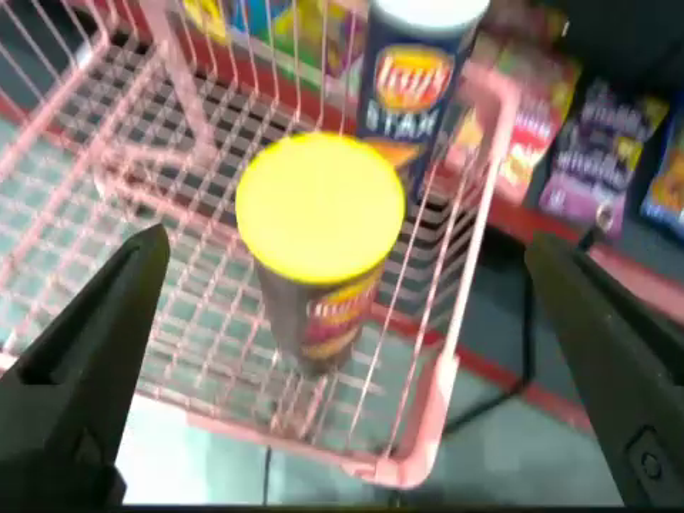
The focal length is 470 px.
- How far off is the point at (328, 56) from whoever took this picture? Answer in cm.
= 61.5
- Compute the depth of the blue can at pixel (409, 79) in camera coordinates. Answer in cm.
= 29.0
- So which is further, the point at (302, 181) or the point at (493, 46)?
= point at (493, 46)
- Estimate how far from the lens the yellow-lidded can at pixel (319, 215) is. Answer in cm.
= 19.7
